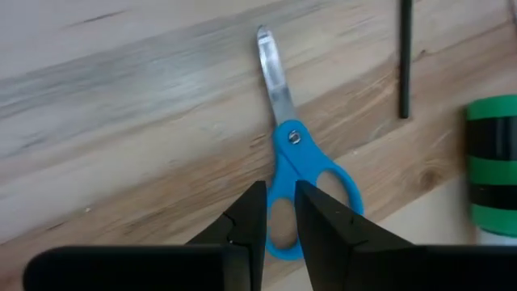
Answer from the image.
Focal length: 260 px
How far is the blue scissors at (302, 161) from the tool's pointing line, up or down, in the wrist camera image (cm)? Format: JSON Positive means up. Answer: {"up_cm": 0.6}
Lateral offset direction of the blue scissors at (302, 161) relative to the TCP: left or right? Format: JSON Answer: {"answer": "right"}
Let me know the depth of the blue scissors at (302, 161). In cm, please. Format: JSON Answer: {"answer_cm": 12.8}
